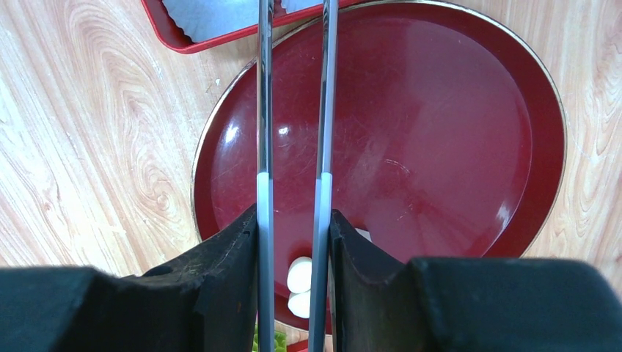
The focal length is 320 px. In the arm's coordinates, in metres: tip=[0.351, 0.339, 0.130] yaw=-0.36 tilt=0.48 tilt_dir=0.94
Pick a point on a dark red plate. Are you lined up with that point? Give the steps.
Dark red plate: at (449, 147)
Going straight down, the gripper lands at: (282, 141)
Gap right in the image ≈ 0.139 m
Gap up in the image ≈ -0.011 m
Image right, in the arm's axes = (cos(yaw), sin(yaw)) = (cos(-0.36), sin(-0.36)) = (0.936, -0.352)
Image up, in the arm's axes = (-sin(yaw), cos(yaw)) = (0.352, 0.936)
Move = gap right * image right + gap up * image up = 0.139 * (0.936, -0.352) + (-0.011) * (0.352, 0.936) = (0.126, -0.059) m
Goal = tip + move = (0.351, 0.339) + (0.126, -0.059) = (0.477, 0.280) m
Length of the move = sqrt(0.126^2 + (-0.059)^2) = 0.139 m
Lined up (within 0.02 m)? 0.139 >= 0.02, so no
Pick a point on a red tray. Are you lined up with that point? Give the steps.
Red tray: at (169, 33)
Going straight down, the gripper lands at: (282, 141)
Gap right in the image ≈ -0.063 m
Gap up in the image ≈ 0.080 m
Image right, in the arm's axes = (cos(yaw), sin(yaw)) = (cos(-0.36), sin(-0.36)) = (0.936, -0.352)
Image up, in the arm's axes = (-sin(yaw), cos(yaw)) = (0.352, 0.936)
Move = gap right * image right + gap up * image up = -0.063 * (0.936, -0.352) + 0.080 * (0.352, 0.936) = (-0.031, 0.097) m
Goal = tip + move = (0.351, 0.339) + (-0.031, 0.097) = (0.320, 0.436) m
Length of the move = sqrt((-0.031)^2 + 0.097^2) = 0.102 m
Lined up (within 0.02 m)? 0.102 >= 0.02, so no
